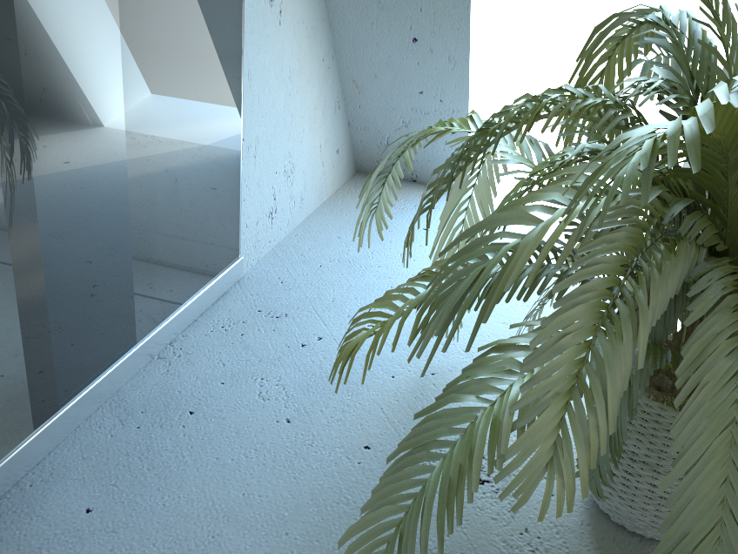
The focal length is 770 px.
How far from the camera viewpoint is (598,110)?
105cm

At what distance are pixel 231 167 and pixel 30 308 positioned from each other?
72cm

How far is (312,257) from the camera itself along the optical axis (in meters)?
2.17

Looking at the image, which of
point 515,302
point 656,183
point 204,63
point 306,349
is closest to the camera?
point 656,183

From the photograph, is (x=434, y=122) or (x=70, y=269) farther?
(x=434, y=122)

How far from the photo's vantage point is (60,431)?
1.35m

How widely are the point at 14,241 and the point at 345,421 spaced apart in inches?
26.9

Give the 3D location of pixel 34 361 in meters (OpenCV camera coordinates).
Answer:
(-0.54, 0.14, 1.25)

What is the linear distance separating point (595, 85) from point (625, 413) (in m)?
0.44

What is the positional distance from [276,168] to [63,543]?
1199 mm

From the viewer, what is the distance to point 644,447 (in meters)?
1.18

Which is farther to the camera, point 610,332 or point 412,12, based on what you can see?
point 412,12

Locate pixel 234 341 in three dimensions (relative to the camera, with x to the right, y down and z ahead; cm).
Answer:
(-30, 15, 172)

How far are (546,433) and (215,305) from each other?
46.5 inches

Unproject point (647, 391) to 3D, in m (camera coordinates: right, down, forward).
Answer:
(0.44, 0.18, 1.21)

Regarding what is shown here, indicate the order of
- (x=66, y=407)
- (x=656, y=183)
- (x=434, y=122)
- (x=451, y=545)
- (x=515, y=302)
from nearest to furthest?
(x=656, y=183) < (x=451, y=545) < (x=66, y=407) < (x=515, y=302) < (x=434, y=122)

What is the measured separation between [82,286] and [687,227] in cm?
97

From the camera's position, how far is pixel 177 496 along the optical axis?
1266 mm

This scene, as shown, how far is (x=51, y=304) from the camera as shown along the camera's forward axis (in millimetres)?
1261

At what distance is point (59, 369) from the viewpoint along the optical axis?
4.33ft

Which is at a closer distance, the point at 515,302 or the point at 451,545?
the point at 451,545

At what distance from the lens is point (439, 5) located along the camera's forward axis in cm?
210

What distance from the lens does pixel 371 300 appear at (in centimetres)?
197
